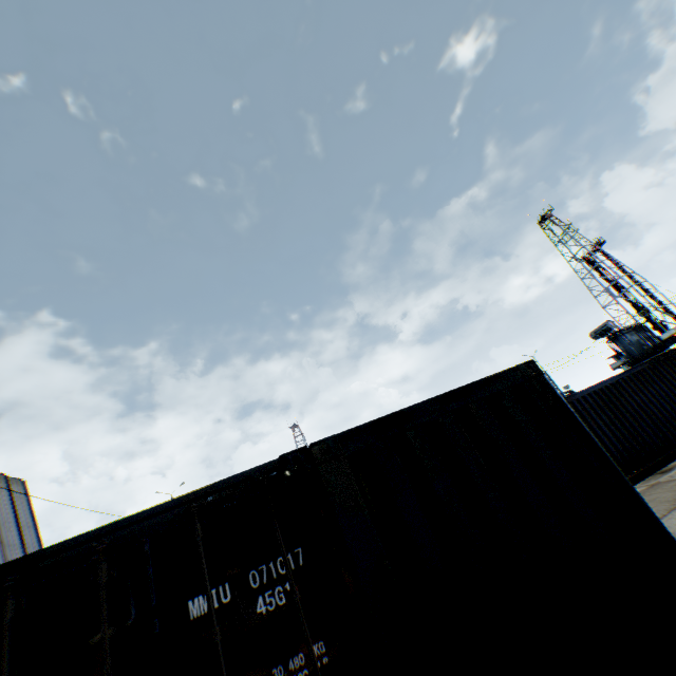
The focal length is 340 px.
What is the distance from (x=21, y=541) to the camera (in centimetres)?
1630

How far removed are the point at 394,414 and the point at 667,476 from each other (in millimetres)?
11174

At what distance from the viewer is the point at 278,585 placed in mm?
2393

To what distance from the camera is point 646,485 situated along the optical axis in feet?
31.4

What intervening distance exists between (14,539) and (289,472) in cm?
2155

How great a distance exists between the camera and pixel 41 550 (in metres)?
2.34

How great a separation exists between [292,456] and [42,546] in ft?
75.5

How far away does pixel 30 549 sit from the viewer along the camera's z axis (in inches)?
651

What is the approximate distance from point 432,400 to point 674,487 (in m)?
9.43

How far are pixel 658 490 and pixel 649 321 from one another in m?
63.4

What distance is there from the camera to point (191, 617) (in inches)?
88.2

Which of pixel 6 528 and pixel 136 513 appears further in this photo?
pixel 6 528

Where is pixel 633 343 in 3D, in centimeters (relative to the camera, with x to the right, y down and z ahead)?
(2241, 44, 2566)

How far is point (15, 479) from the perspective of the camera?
1828 cm

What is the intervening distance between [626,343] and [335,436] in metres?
31.4

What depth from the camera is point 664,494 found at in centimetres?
812

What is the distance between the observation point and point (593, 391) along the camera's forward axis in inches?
469

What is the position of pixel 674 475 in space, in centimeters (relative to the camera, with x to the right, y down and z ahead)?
(918, 376, 923)

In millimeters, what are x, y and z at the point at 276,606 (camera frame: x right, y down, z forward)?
(-426, 1852, 2328)
